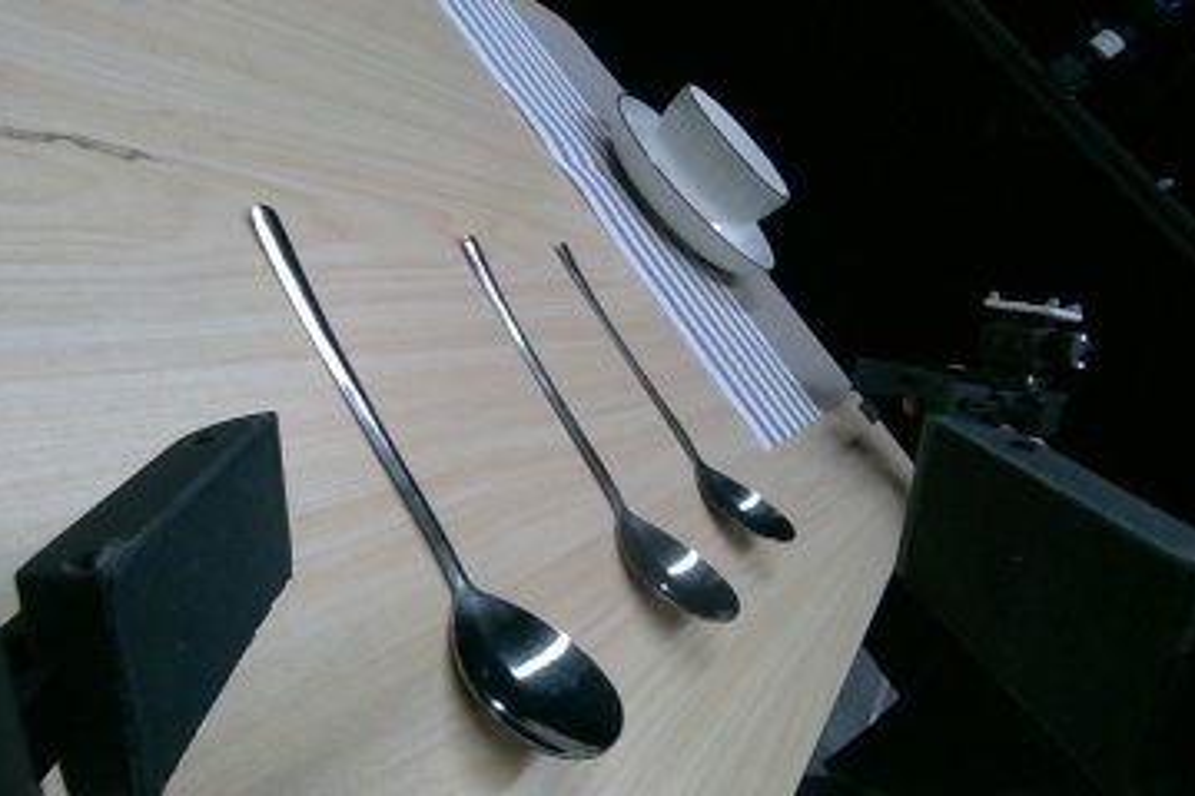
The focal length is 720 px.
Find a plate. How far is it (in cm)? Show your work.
Position in the image: (735, 247)
Opposite edges: (614, 119), (750, 269)
Span in the image = sqrt((750 - 614)^2 + (269 - 119)^2) = 202 px
Real span ≈ 14.8 cm
Distance from the camera = focal length * real span / span in the image = 720 * 14.8 / 202 = 52.8 cm
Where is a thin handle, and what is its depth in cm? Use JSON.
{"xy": [263, 217], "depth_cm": 22.5}
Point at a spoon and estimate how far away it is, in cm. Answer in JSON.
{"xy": [539, 684], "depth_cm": 17.4}
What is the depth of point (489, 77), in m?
0.470
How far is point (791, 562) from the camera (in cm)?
34.4
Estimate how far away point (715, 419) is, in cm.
38.3
